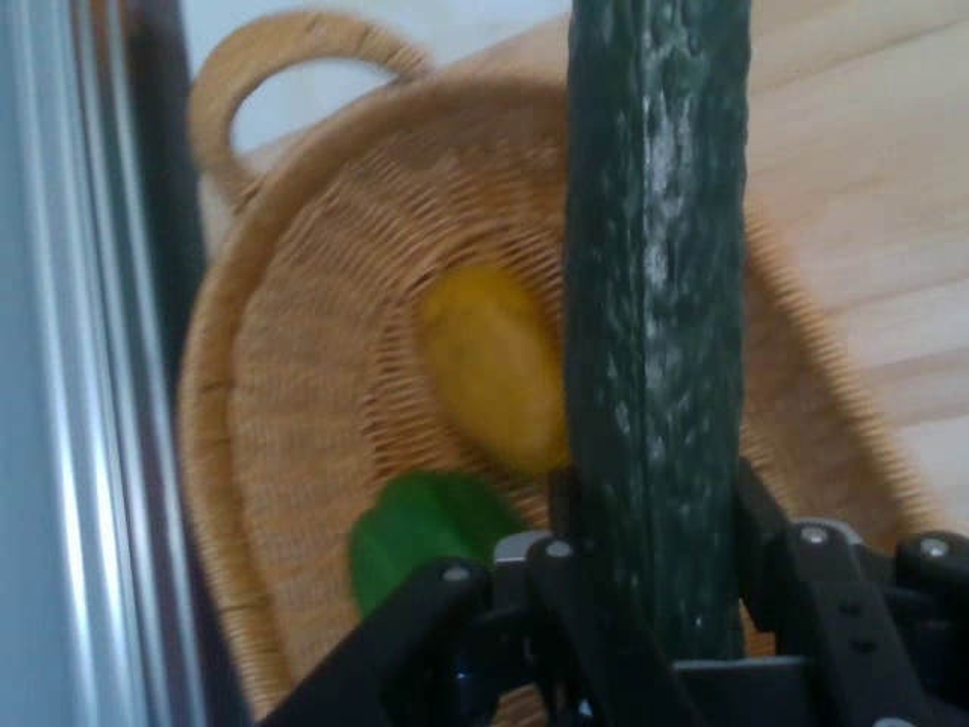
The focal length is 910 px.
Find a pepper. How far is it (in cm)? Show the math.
Pixel: (424, 530)
Edge pixels: (349, 561), (497, 494)
Size in pixels = sqrt((497 - 349)^2 + (561 - 494)^2) = 162 px
Actual size: about 6.5 cm
Distance from the camera = focal length * actual size / size in pixels = 910 * 6.5 / 162 = 36.5 cm
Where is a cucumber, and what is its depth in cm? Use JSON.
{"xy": [659, 302], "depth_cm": 15.7}
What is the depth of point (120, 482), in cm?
47.6
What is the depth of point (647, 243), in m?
0.16
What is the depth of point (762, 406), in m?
0.34
